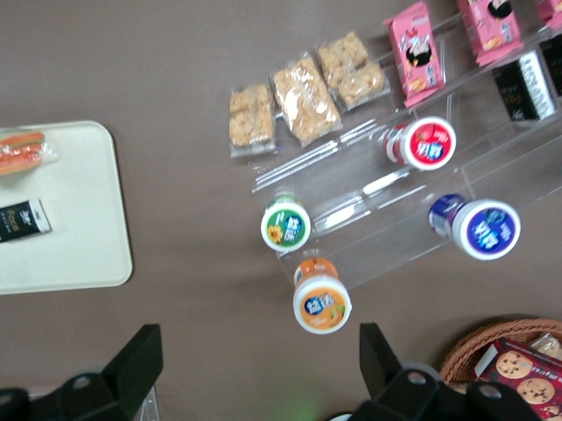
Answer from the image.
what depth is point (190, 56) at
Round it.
0.51 meters.
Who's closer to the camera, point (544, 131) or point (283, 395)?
Point (544, 131).
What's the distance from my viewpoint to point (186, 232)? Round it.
0.55 meters.
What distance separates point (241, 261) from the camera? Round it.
0.56 meters.
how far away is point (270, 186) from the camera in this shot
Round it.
0.54 meters.
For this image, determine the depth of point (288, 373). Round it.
0.59 meters.
